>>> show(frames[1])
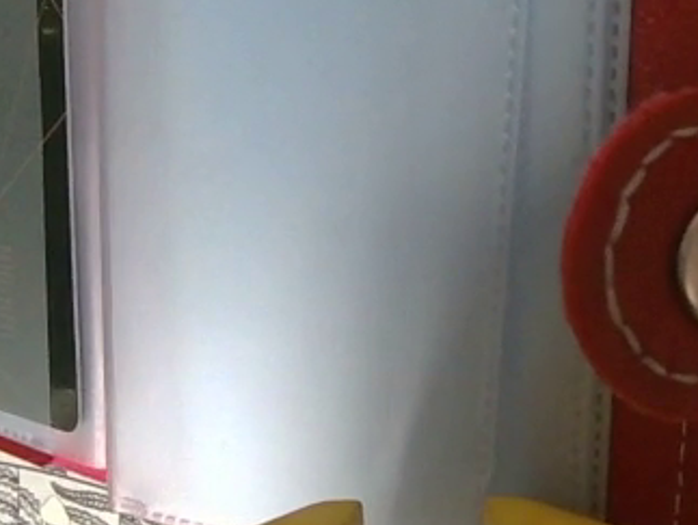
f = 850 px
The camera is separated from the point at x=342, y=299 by 4.0 inches.
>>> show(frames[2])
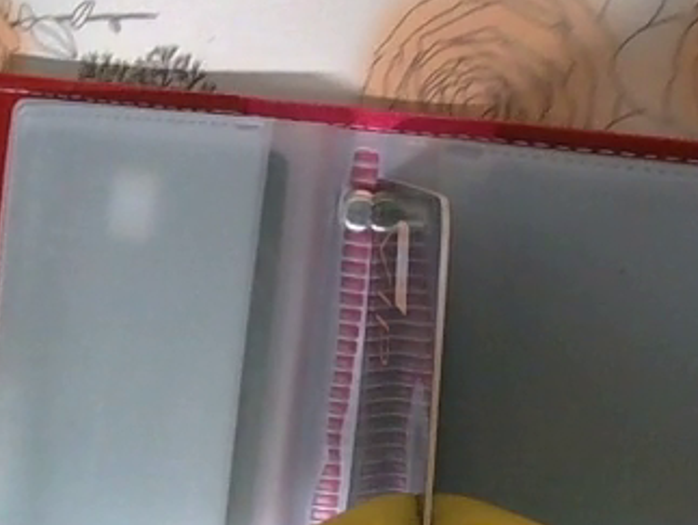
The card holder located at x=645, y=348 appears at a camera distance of 4.1 inches.
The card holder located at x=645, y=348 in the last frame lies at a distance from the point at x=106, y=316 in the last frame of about 3.4 inches.
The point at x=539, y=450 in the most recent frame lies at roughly 4.4 inches from the camera.
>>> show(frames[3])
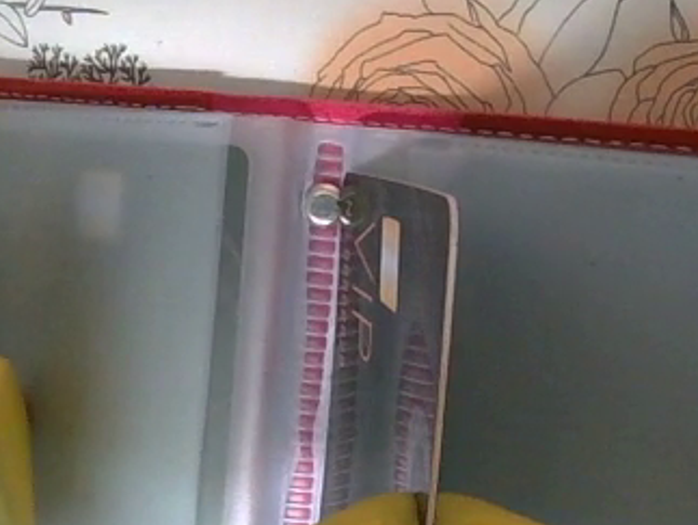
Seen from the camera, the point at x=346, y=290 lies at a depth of 4.9 inches.
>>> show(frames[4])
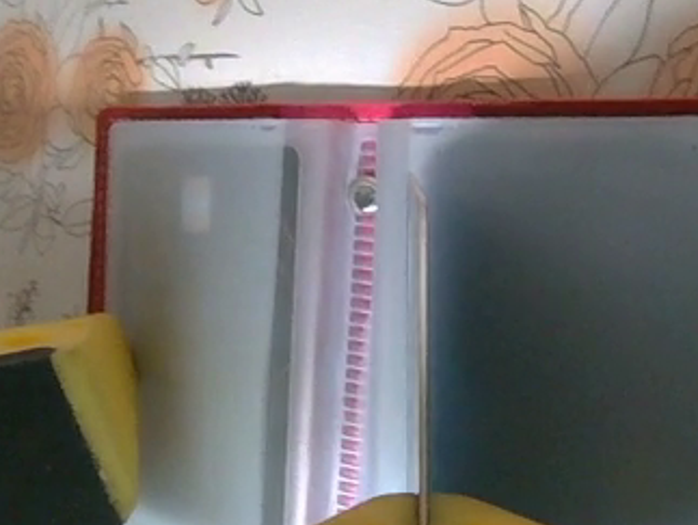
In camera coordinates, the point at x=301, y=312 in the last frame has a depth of 5.4 inches.
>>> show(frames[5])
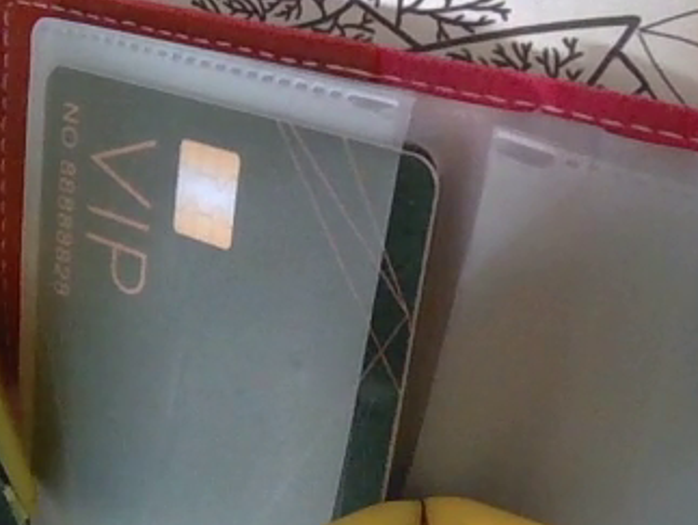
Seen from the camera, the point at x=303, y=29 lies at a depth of 3.9 inches.
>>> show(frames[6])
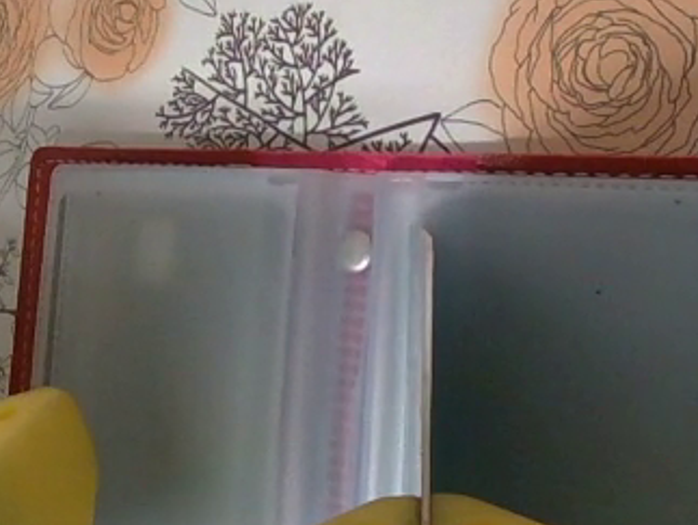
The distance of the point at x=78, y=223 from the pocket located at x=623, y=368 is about 4.1 inches.
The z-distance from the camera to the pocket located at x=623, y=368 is 4.2 inches.
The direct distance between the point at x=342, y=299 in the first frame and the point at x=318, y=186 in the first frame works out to 0.5 inches.
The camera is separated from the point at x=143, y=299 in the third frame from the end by 6.5 inches.
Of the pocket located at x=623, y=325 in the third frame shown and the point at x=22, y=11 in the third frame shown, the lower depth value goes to the pocket located at x=623, y=325 in the third frame shown.
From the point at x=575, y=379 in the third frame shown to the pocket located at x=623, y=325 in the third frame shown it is 0.4 inches.
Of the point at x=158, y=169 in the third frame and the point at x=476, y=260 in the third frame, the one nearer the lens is the point at x=476, y=260 in the third frame.
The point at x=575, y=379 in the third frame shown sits 4.3 inches from the camera.
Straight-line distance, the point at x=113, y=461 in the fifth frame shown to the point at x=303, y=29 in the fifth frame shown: 2.4 inches.
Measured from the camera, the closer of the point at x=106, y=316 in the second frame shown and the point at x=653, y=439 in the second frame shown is the point at x=653, y=439 in the second frame shown.
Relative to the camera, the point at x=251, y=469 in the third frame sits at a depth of 5.2 inches.
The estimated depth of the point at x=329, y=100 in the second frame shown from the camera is 5.4 inches.
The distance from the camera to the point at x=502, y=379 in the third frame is 4.4 inches.
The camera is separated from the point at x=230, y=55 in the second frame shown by 5.7 inches.
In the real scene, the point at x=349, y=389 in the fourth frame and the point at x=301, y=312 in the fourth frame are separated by 0.6 inches, point to point.
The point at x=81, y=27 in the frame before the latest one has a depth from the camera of 4.1 inches.
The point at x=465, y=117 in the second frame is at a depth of 5.0 inches.
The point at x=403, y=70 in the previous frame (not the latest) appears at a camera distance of 3.4 inches.
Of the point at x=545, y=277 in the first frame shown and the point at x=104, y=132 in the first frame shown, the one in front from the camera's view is the point at x=545, y=277 in the first frame shown.
